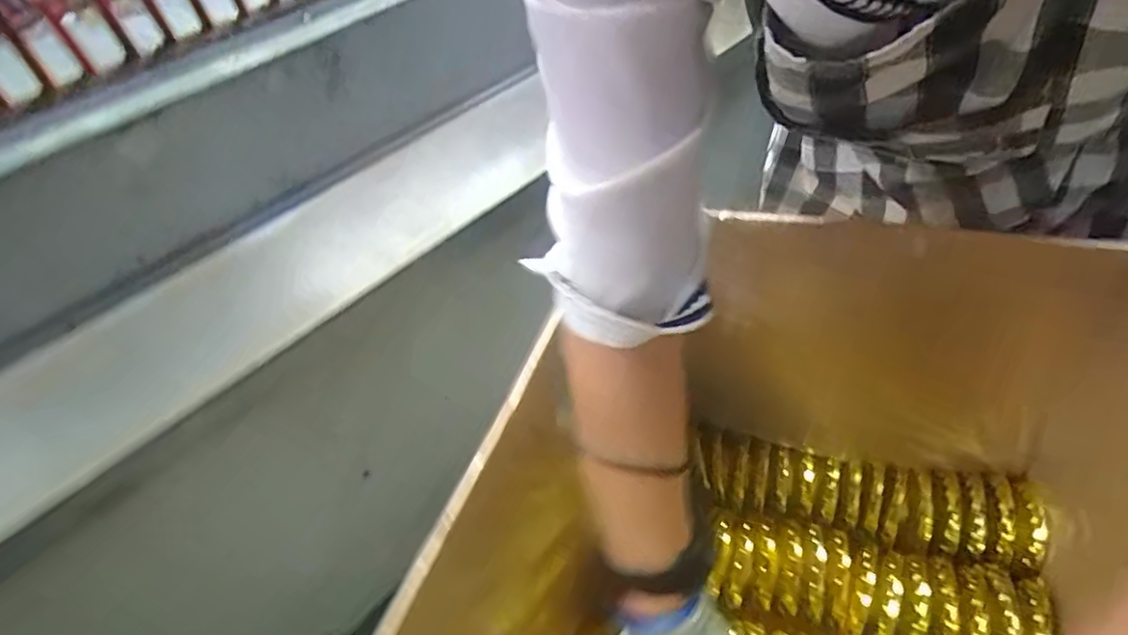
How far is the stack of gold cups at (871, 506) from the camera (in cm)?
58.1
